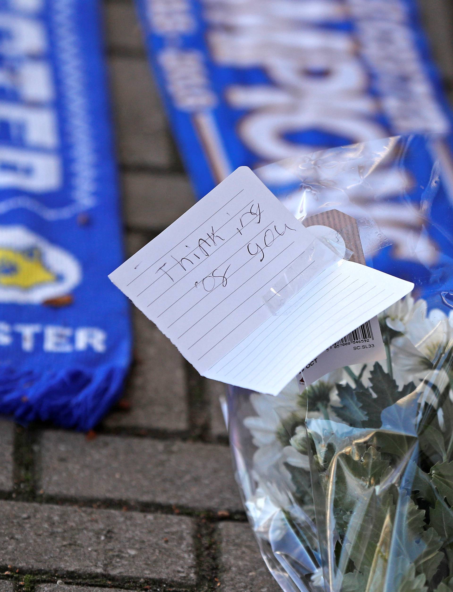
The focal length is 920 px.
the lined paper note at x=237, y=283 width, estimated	111 millimeters.
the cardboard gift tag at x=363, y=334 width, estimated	52 millimeters.
